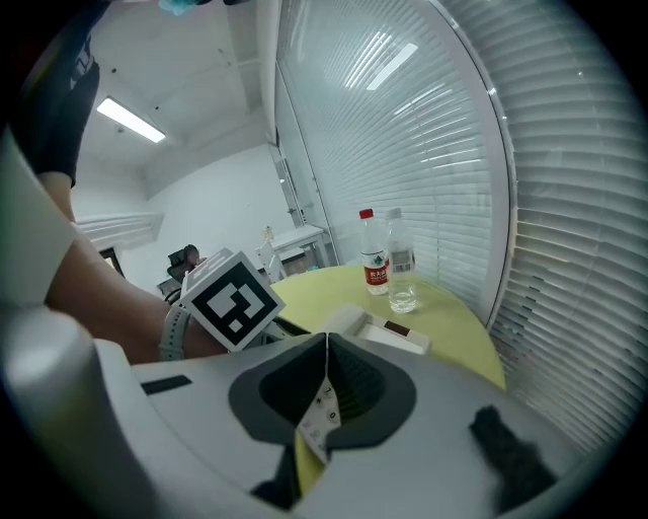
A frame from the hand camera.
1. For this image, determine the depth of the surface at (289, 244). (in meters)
1.33 metres.
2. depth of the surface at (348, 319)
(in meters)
0.24 metres.
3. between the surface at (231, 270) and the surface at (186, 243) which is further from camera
The surface at (186, 243).
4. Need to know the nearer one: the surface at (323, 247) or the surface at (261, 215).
The surface at (323, 247).
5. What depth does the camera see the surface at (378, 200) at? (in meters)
0.55 metres.
